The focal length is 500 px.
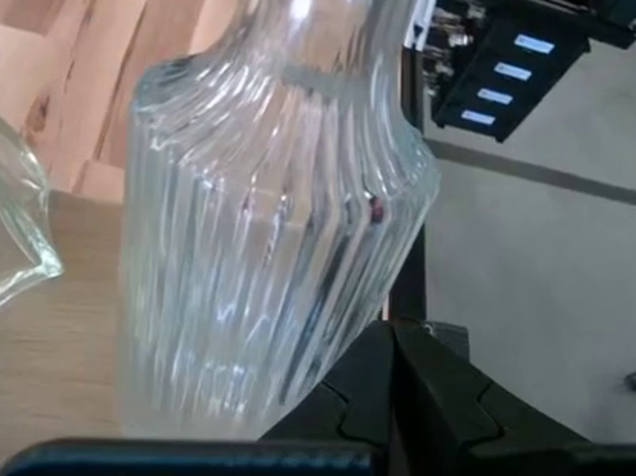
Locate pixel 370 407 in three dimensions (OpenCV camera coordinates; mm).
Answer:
(7, 23, 65)

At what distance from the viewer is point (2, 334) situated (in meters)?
0.152

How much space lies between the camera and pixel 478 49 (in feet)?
1.922

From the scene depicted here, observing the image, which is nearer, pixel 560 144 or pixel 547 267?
pixel 547 267

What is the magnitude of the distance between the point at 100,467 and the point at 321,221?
0.054 metres

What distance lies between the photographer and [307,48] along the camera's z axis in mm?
84

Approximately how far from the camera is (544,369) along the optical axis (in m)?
1.317

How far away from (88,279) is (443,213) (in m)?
1.409

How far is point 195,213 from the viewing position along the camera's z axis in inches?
3.33

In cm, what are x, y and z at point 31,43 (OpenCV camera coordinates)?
(-21.0, -14.3, 38.2)

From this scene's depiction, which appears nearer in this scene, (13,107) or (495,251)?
(13,107)

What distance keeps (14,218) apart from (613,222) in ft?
6.144

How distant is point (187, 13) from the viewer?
0.434 metres

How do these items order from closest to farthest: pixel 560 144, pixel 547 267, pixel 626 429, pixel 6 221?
1. pixel 6 221
2. pixel 626 429
3. pixel 547 267
4. pixel 560 144

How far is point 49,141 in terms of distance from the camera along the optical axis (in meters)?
0.347

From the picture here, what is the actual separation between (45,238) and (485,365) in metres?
1.284

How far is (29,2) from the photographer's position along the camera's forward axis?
1.310 feet

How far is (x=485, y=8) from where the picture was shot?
1.812ft

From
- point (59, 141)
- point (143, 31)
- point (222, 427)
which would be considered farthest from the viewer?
point (143, 31)

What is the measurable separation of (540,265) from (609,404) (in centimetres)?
43.9

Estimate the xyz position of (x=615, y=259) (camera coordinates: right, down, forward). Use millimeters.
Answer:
(988, 71, 1577)

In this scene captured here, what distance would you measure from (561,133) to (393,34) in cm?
198.1

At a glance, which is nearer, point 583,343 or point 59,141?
point 59,141
